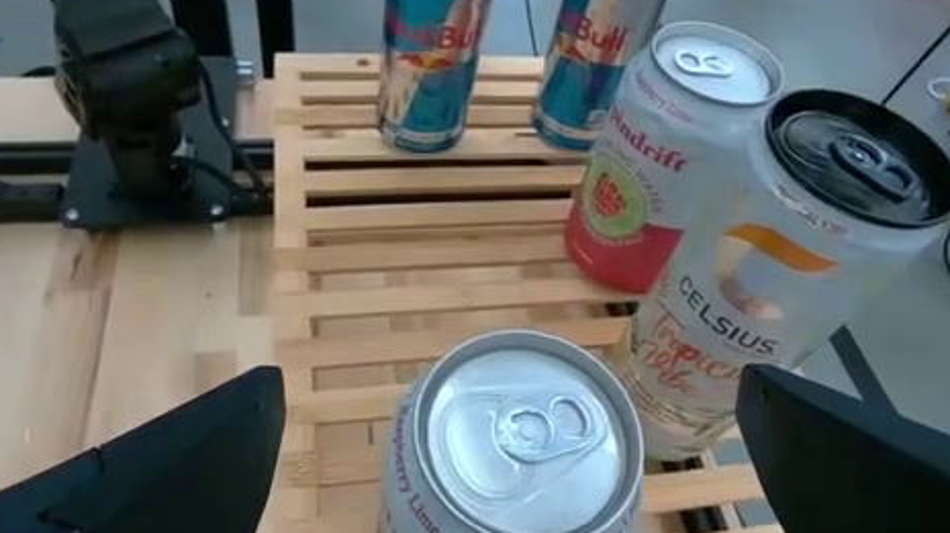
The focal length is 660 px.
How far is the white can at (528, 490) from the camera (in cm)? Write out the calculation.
Actual size ≈ 6.1 cm
Opposite edges: (384, 476), (639, 501)
Apparent size = √((639 - 384)² + (501 - 476)²) = 256 px
Distance from the camera = focal length × actual size / apparent size = 660 × 6.1 / 256 = 15.7 cm
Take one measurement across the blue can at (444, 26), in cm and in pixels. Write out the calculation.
Actual size ≈ 5.0 cm
Opposite edges: (384, 22), (484, 29)
Apparent size = √((484 - 384)² + (29 - 22)²) = 100 px
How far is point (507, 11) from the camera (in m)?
2.35
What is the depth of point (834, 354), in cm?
163.2
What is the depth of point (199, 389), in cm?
45.8
